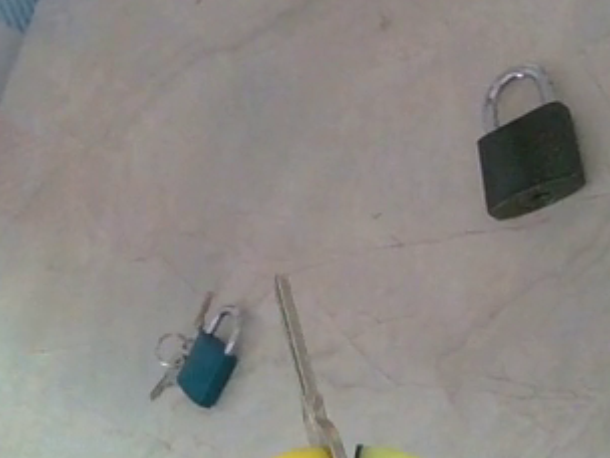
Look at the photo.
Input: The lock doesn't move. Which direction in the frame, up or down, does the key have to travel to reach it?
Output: up
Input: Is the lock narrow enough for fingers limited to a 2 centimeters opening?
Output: No
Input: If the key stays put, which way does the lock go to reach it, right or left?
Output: left
